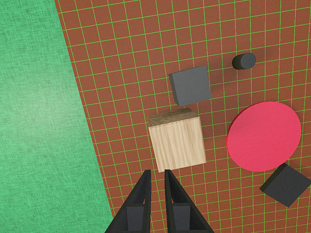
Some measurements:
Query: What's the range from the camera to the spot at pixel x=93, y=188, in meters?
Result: 1.18 m
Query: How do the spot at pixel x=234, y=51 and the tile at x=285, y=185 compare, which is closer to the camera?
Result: the spot at pixel x=234, y=51
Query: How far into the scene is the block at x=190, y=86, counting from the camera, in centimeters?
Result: 16 cm
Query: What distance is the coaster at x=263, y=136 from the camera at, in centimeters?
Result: 21 cm
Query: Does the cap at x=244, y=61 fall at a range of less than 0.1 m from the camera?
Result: no
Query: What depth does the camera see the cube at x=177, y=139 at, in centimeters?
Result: 16 cm
